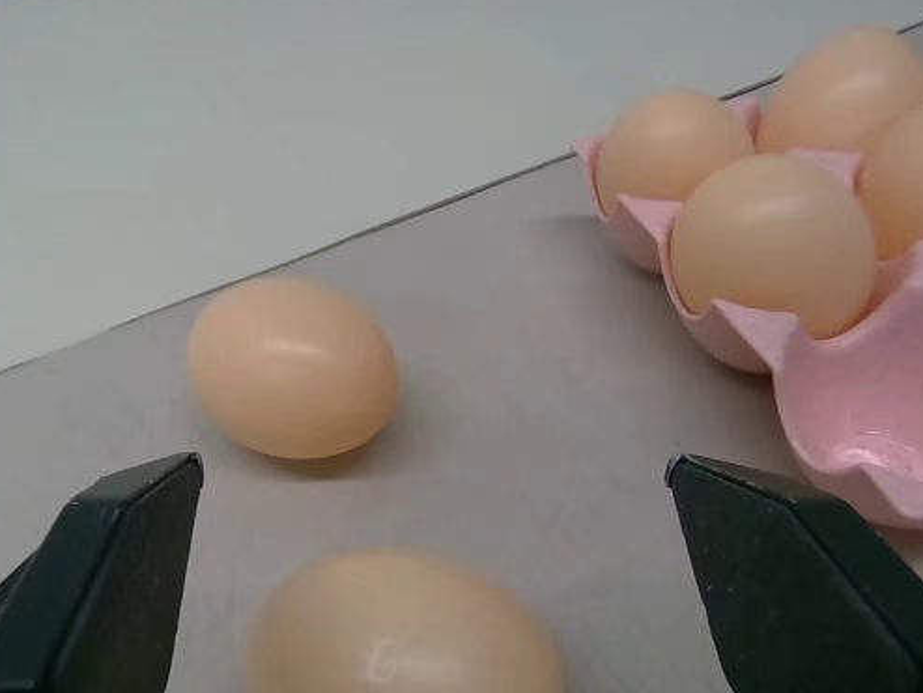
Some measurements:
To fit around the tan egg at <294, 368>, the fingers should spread 4.5 centimeters.
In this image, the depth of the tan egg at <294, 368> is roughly 15.0 centimeters.
